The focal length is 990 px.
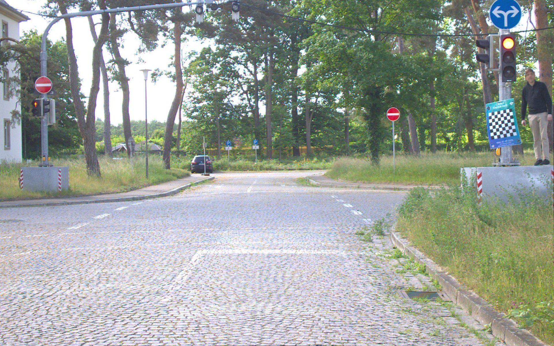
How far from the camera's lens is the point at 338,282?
1148 centimetres

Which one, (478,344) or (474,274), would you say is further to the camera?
(474,274)

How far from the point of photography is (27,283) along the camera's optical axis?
12002 millimetres

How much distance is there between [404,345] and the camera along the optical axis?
8016mm

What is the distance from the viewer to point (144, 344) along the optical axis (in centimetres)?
778

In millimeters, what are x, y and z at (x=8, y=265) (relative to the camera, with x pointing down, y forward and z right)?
(1403, 14523, -3919)

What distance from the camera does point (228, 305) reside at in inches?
381

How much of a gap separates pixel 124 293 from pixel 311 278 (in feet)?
7.66

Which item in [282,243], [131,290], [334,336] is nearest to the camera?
[334,336]

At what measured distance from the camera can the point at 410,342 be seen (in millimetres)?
8059

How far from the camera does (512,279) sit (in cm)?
977

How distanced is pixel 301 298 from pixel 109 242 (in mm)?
7836

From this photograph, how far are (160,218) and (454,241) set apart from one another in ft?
35.4

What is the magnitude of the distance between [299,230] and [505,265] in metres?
8.71

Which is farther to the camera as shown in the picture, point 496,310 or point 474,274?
point 474,274

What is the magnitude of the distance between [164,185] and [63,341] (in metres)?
36.3

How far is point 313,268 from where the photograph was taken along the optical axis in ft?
42.3

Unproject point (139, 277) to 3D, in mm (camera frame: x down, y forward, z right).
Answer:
(1300, 12009, -1646)

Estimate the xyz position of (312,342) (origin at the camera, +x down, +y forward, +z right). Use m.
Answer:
(1.37, 7.88, 0.29)

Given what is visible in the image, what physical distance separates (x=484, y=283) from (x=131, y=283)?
3.98 meters

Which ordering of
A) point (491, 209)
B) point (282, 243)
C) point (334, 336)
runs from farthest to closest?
point (282, 243) > point (491, 209) > point (334, 336)

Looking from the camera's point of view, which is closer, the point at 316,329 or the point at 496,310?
the point at 316,329

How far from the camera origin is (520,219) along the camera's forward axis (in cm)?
1411
